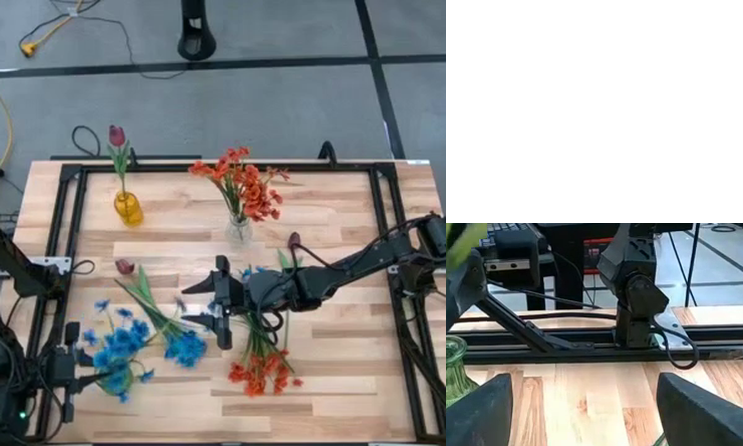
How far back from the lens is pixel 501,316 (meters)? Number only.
0.458

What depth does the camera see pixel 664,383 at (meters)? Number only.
0.104

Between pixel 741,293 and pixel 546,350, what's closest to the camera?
pixel 546,350

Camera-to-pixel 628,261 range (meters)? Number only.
0.430

